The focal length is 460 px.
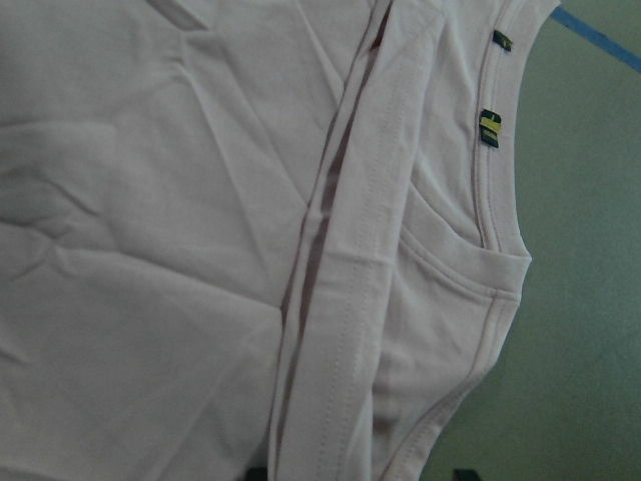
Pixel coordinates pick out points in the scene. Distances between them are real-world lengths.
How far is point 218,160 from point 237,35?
2.05 inches

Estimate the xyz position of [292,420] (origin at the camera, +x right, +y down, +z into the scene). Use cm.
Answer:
(-1.0, 6.5, 16.5)

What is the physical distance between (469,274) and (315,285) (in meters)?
0.073

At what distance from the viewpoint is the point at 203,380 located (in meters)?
0.156

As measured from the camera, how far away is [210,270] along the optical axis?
0.162 m

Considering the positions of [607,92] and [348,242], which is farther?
[607,92]

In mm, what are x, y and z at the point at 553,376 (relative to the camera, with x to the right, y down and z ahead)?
(109, 65, 217)

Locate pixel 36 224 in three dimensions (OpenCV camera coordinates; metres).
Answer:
(-0.088, -0.004, 0.142)

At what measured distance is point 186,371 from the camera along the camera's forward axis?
15.4cm

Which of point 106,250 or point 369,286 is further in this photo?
point 369,286

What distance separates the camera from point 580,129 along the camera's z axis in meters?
0.254

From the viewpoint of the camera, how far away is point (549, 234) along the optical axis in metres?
0.232

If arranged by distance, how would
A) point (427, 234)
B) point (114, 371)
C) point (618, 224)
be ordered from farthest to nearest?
point (618, 224), point (427, 234), point (114, 371)

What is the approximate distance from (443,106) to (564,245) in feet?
0.310

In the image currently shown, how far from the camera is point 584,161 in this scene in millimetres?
251

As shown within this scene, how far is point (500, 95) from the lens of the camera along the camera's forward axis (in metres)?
0.232

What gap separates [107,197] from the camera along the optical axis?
15.2cm

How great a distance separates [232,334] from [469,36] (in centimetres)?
18.2

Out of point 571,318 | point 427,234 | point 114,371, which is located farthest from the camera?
point 571,318

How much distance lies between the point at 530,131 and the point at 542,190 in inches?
1.24

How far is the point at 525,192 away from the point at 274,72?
0.444 feet

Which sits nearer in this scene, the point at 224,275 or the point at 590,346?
the point at 224,275

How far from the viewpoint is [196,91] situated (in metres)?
0.171
